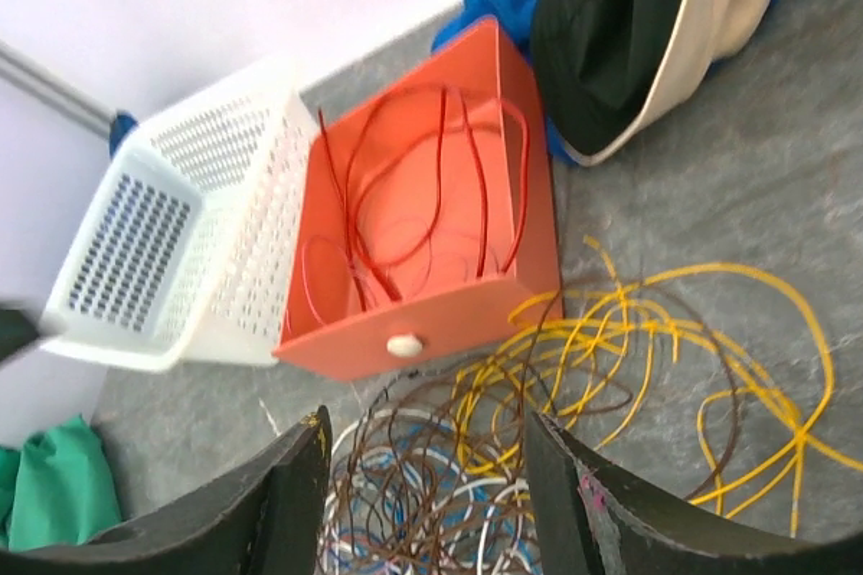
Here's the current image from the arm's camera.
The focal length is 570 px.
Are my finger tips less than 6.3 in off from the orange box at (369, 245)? no
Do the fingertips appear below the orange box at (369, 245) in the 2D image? yes
